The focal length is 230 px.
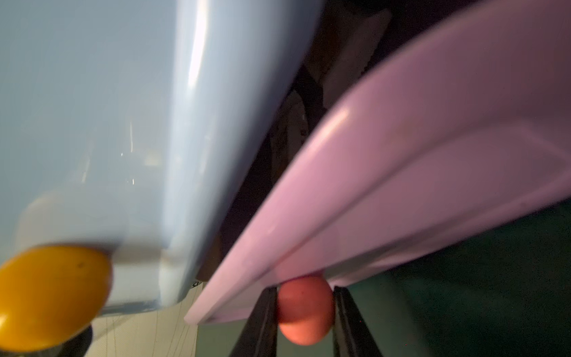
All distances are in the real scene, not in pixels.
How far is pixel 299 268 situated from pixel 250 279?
0.059 ft

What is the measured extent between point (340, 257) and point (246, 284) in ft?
0.116

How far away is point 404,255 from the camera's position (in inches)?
3.48

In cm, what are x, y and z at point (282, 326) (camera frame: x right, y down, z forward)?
(-0.1, 5.2, 8.6)

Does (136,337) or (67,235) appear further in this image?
(136,337)

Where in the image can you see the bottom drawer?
(426, 143)

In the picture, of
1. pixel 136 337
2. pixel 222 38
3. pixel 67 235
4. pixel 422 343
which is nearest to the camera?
pixel 222 38

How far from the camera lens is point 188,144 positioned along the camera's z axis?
48 mm

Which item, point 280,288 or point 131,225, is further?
point 280,288

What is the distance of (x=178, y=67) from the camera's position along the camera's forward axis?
41 millimetres

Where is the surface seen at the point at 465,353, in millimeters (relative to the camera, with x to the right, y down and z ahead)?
(59, 54, 73)

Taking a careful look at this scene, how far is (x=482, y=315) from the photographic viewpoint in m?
0.071

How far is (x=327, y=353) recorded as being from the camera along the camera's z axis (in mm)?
132

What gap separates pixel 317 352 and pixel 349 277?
68 millimetres

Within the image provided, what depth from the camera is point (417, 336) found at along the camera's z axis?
0.088 m

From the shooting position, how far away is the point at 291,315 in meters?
0.084

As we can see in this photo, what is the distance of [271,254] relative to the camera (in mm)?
68
